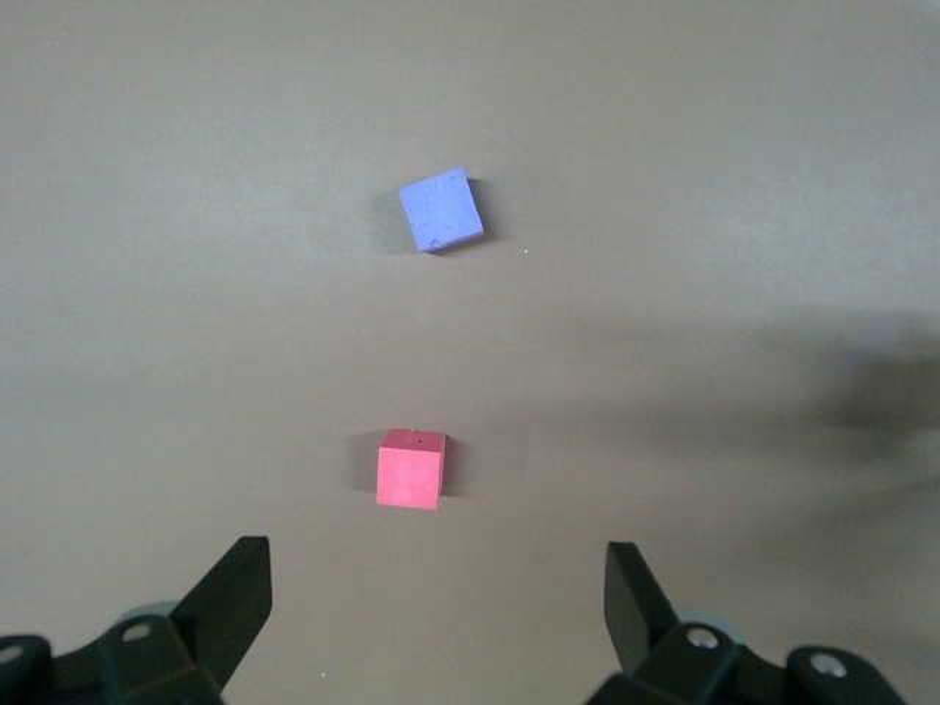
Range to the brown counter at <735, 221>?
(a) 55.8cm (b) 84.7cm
(a)
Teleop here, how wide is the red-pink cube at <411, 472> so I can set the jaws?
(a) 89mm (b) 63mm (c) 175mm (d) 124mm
(b)
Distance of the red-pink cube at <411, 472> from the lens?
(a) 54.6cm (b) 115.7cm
(a)
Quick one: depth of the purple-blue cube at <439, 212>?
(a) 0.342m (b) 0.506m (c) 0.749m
(b)
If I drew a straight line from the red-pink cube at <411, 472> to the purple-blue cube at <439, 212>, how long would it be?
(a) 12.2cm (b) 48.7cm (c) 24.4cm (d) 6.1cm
(c)
